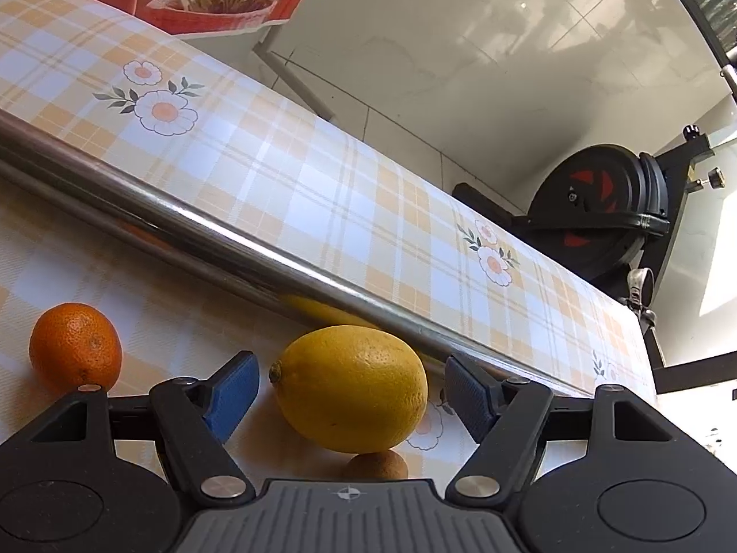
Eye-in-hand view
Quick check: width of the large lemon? Around 0.058 meters.
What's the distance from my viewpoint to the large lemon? Around 0.153 meters.
